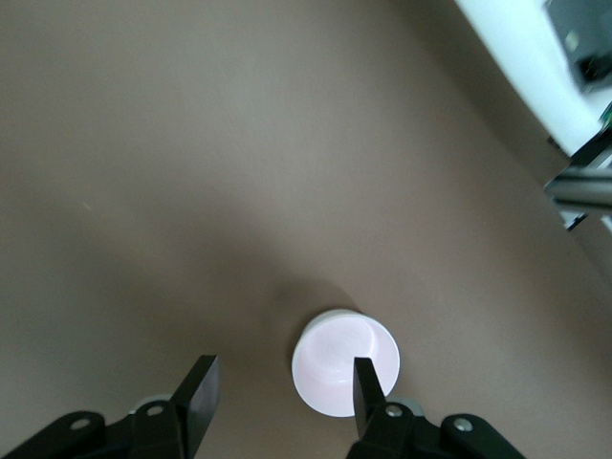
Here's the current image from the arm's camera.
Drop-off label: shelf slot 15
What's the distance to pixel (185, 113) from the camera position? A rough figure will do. about 379 mm
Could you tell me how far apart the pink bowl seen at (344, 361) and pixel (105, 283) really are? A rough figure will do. about 285 mm
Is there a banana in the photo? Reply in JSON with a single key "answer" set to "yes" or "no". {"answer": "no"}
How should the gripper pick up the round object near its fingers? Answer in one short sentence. Close the fingers gently on its rim or sides, keeping it level so that it doesn't tip.
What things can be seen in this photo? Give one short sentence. A round white container, two black gripper fingers, a brownish-grey surface, and some dark and metallic equipment in the top right corner.
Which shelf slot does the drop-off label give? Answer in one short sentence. The label gives shelf slot 15.
